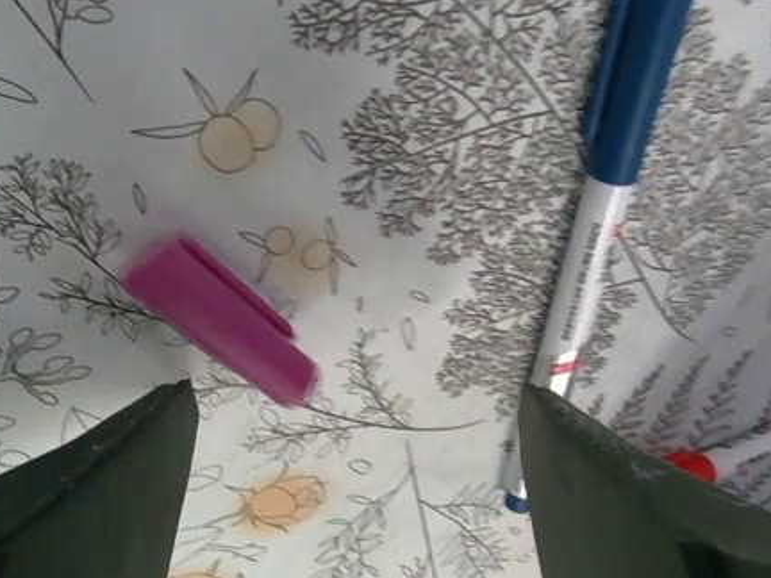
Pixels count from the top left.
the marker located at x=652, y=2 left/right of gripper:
right
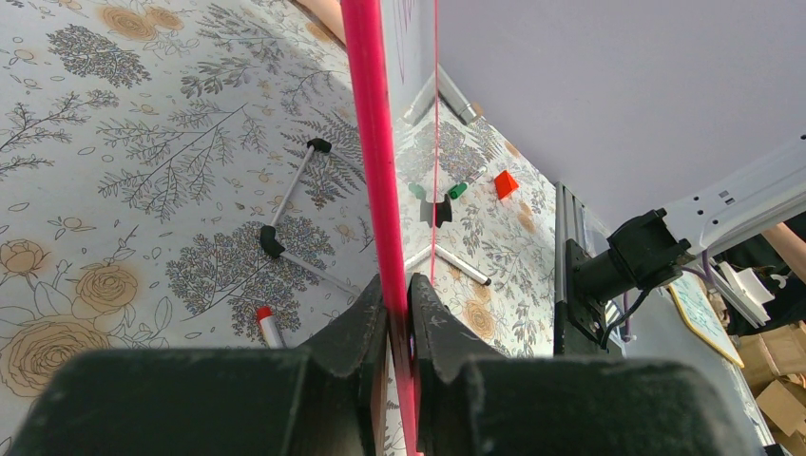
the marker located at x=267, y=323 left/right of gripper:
left
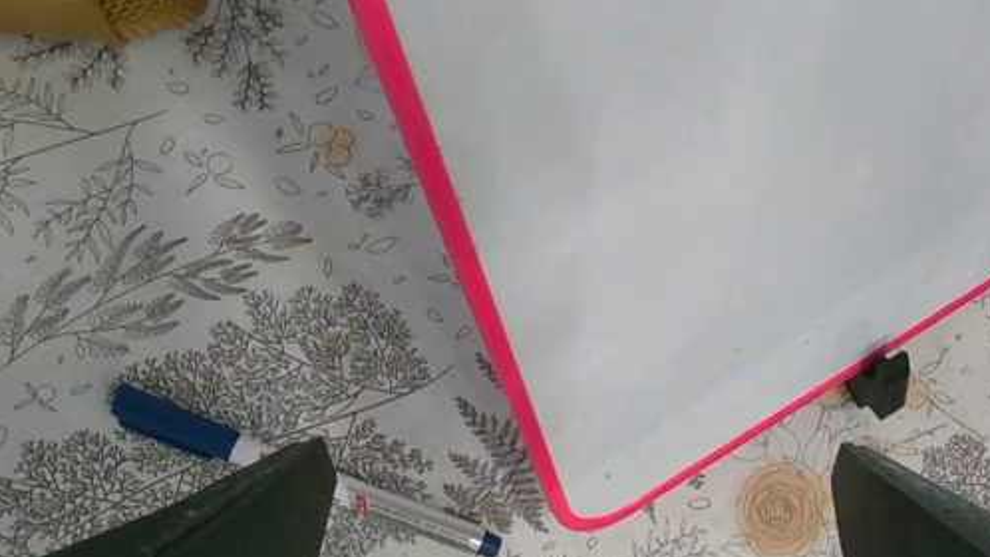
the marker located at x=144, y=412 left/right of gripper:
left
